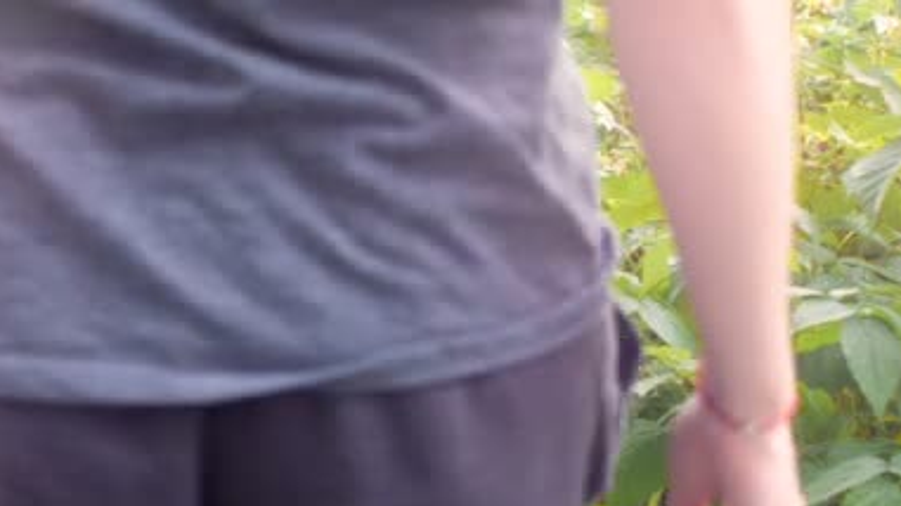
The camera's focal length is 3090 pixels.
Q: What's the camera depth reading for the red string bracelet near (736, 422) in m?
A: 1.67 metres
